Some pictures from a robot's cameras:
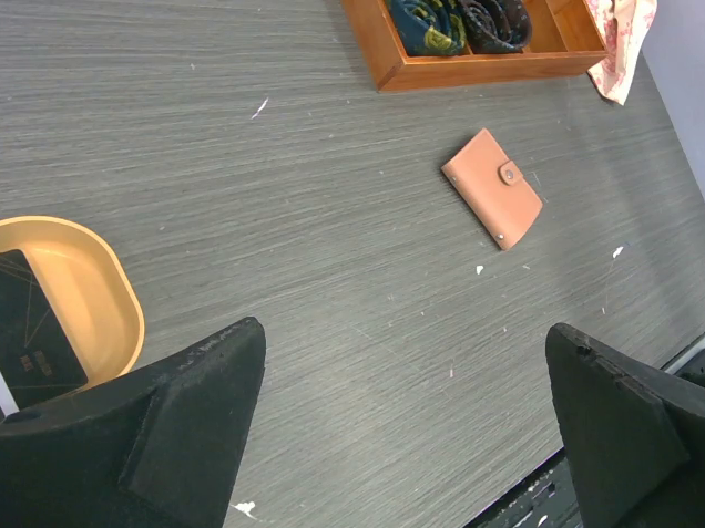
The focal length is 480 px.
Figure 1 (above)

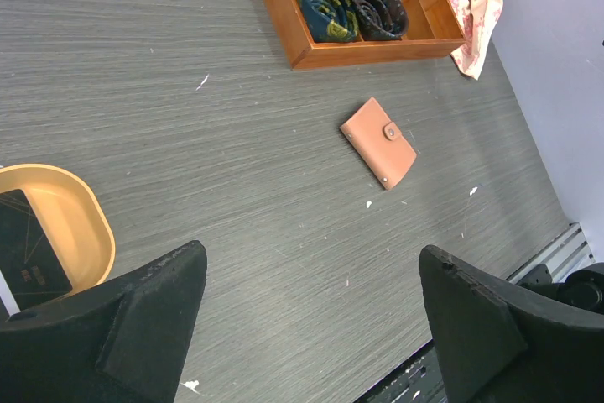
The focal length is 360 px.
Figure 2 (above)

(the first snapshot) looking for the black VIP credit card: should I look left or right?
Left
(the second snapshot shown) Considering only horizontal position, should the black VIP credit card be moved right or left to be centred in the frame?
Right
